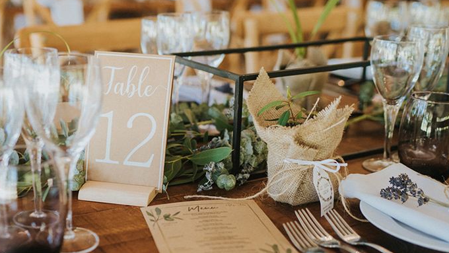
Please estimate the real-world length of the plant pot wrapped in hessian @ 298,146, taking its longest visible dimension. I need it in cm.
Answer: 17.2
need width of the plant pot wrapped in hessian @ 298,146
I need it in cm.
Answer: 11.2
The wooden sign stand @ 129,130: how long? I need it in cm.
Answer: 17.2
Give the depth of the plant pot wrapped in hessian @ 298,146 relative to the camera. I need it in cm.
Answer: 106.5
